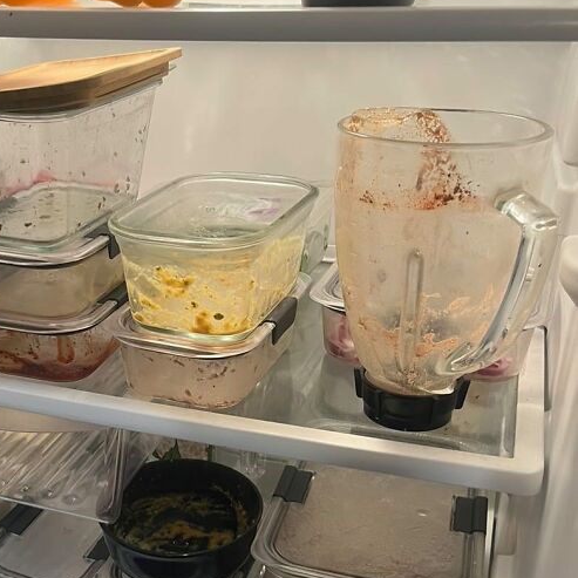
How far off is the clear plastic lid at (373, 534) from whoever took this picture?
0.946 m

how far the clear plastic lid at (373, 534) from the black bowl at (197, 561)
0.132 m

